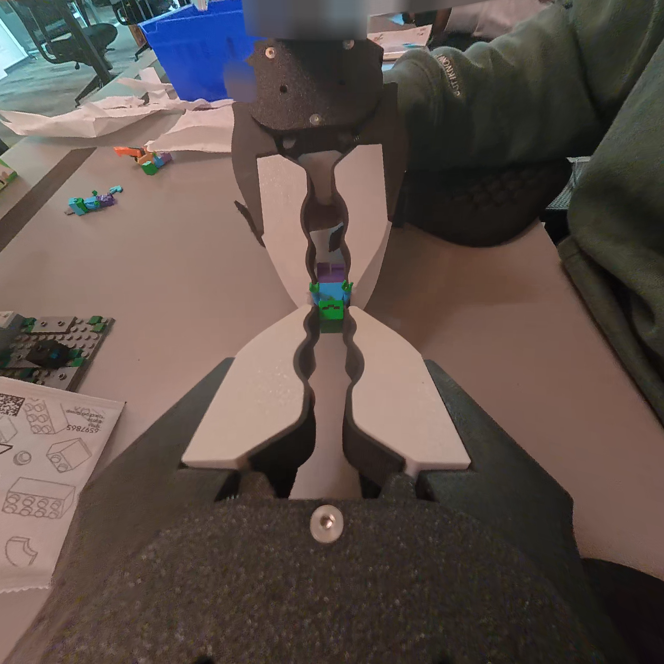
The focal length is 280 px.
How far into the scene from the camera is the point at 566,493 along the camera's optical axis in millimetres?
140

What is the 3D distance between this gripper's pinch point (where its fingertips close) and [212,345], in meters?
0.117

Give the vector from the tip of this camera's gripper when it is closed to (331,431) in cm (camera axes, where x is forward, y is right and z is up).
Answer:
(2.8, 0.1, -7.0)

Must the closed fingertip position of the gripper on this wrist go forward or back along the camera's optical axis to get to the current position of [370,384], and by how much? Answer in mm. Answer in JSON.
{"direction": "back", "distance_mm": 60}

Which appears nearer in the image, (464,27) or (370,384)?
(370,384)

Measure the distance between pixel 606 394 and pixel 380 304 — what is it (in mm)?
148

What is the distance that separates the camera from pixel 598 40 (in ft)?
0.671

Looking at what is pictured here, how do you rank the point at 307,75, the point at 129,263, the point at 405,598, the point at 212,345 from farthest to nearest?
the point at 129,263 → the point at 212,345 → the point at 307,75 → the point at 405,598

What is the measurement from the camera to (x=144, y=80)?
0.611 m

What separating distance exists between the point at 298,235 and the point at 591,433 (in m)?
0.195

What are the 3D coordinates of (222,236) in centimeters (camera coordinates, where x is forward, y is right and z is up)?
(28.7, -11.3, 9.9)

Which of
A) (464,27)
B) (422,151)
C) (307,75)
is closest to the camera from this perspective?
(307,75)

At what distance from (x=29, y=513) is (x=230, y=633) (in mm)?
179

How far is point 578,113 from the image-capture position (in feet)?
0.758

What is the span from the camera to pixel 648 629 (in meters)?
0.103

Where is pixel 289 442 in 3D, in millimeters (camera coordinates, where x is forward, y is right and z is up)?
(68, -10, -27)

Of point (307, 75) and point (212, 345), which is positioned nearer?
point (307, 75)

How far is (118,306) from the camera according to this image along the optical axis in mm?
249

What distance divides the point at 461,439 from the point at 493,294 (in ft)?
0.585

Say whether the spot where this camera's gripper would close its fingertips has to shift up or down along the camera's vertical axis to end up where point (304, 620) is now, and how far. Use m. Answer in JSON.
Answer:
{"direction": "down", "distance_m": 0.050}

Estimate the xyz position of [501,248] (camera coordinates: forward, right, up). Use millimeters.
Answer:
(236, 144, 71)

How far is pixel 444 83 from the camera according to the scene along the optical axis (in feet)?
0.704

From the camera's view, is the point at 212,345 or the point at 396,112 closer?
the point at 396,112

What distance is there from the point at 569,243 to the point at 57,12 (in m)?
3.899

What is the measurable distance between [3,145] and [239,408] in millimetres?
2563

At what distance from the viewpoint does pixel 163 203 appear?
334 millimetres

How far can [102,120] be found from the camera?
0.418 metres
